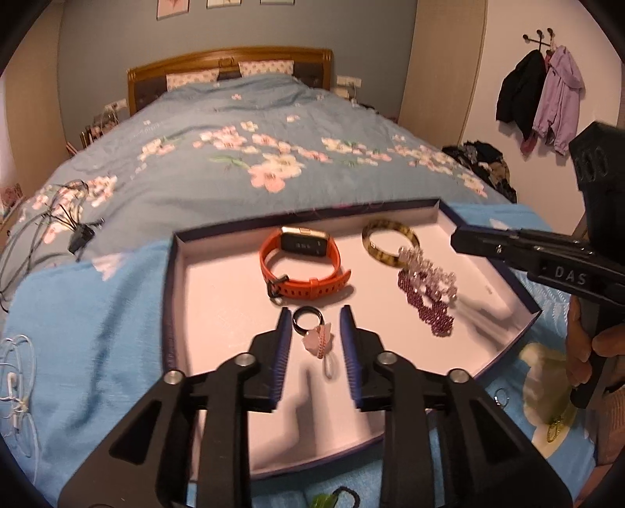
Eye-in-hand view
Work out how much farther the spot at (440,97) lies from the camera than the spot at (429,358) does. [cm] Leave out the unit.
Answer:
143.7
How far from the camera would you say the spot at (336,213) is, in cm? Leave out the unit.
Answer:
22.7
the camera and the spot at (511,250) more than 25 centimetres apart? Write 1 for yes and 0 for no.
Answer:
0
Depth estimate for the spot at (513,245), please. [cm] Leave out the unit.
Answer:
11.3
